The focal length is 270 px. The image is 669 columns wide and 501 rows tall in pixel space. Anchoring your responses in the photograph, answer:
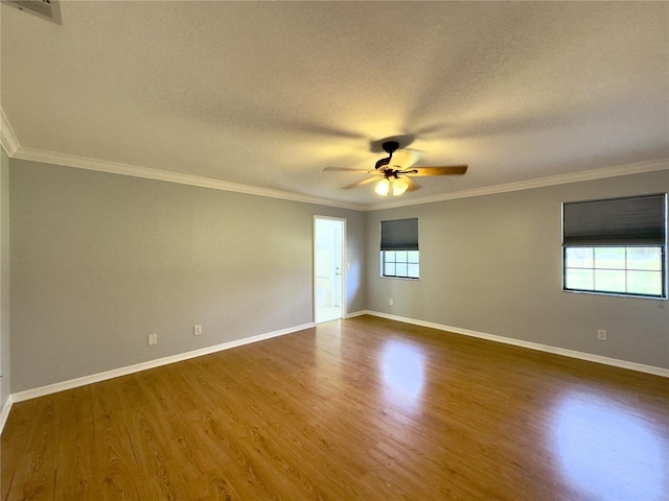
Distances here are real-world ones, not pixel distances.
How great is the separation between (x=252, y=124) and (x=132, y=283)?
2.49 metres

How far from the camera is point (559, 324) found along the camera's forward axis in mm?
3732

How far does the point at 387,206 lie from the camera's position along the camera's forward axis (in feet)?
18.6

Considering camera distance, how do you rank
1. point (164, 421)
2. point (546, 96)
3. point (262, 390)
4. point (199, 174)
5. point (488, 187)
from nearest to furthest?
point (546, 96)
point (164, 421)
point (262, 390)
point (199, 174)
point (488, 187)

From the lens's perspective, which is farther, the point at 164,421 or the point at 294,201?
the point at 294,201

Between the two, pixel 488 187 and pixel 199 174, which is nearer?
pixel 199 174

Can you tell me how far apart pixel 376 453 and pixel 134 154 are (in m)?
3.55

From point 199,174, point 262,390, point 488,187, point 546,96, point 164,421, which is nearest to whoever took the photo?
point 546,96

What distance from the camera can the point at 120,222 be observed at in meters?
3.19

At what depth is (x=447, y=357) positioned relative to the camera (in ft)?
12.0

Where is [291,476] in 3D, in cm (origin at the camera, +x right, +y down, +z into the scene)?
(-28, 145, 175)

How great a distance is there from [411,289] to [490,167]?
107 inches

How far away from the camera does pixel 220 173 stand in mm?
3553

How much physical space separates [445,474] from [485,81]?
2473mm

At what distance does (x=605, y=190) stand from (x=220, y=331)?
215 inches

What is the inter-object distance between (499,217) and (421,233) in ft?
4.30

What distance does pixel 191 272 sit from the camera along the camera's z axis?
3.73 m

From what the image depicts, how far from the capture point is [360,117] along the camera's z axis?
2.07 meters

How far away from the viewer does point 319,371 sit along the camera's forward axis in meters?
3.28

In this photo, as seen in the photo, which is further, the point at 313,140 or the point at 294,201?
the point at 294,201

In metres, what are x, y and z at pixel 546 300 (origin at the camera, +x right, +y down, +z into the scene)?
(2.98, 0.70, 3.84)

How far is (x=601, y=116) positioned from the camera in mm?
2074

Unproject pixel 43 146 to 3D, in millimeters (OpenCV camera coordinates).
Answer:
(-2779, -993, 2604)
